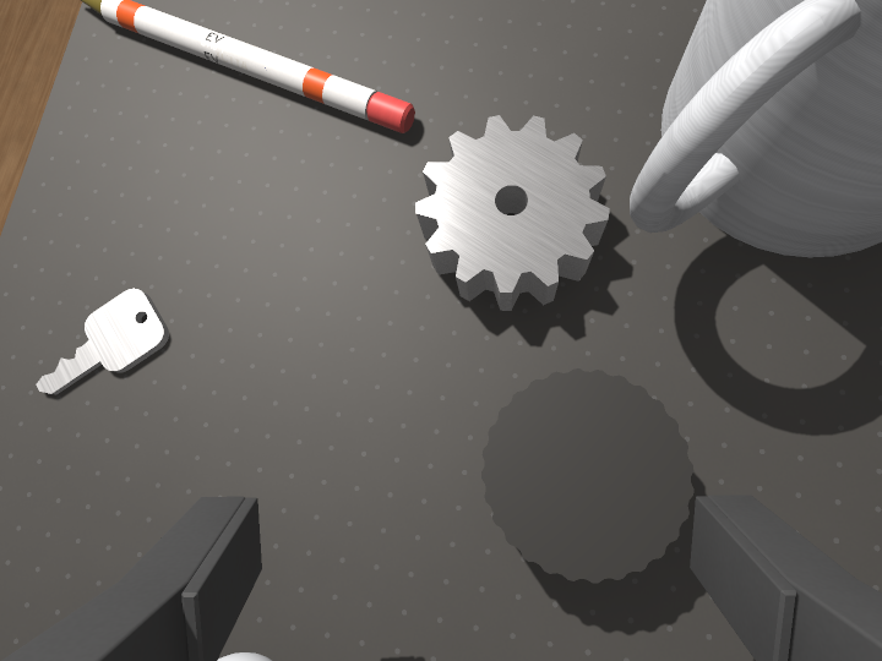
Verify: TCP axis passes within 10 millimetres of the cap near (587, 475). no
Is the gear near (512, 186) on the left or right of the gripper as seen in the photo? right
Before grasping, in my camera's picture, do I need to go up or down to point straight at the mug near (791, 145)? up
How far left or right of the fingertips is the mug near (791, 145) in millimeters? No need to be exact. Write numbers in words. right by seventy-two millimetres
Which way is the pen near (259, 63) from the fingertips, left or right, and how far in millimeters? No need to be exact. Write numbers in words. left by sixty-seven millimetres
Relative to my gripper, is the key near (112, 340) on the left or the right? left
